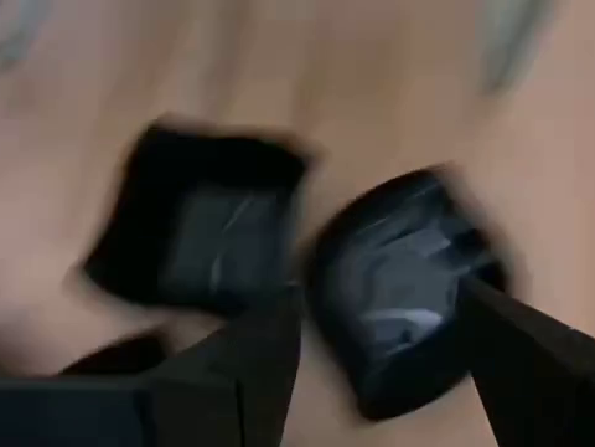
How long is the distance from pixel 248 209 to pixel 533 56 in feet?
0.611

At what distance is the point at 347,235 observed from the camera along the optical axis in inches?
6.90

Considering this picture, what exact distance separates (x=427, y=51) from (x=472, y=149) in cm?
7.1

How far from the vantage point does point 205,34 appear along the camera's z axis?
10.41 inches

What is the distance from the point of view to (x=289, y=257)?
0.617ft

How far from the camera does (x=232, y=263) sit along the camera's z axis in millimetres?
189

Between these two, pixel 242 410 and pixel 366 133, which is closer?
pixel 242 410

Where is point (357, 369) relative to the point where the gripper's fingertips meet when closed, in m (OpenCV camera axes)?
(0.001, 0.037, 0.043)

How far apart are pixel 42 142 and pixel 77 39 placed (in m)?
0.080

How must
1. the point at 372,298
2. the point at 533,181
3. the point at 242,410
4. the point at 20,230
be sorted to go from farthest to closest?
the point at 20,230 → the point at 533,181 → the point at 372,298 → the point at 242,410

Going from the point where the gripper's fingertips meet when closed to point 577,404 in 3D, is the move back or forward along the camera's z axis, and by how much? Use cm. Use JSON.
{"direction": "back", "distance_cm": 5.3}

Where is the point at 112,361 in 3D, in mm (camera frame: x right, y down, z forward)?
(-76, 58, 173)

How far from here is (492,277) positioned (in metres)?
0.157

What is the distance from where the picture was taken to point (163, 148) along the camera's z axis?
21.2 cm

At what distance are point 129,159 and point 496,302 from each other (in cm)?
19.0

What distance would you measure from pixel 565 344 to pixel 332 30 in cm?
23.5

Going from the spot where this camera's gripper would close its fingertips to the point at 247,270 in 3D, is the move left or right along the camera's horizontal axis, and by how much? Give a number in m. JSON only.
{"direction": "left", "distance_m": 0.044}

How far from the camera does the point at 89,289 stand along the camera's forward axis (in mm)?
212

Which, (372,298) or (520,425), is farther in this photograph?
(372,298)

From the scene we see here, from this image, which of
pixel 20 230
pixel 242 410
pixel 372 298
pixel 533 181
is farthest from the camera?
pixel 20 230

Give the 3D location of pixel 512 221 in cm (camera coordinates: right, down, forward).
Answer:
(10.7, -0.1, 18.8)

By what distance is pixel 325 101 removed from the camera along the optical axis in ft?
0.757

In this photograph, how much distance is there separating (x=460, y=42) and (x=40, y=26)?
0.280 m

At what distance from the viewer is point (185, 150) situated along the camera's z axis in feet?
0.687

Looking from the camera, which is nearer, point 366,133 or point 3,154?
point 366,133

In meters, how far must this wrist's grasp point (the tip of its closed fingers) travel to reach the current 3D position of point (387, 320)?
0.051

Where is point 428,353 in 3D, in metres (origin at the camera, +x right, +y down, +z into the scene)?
(0.050, 0.050, 0.149)
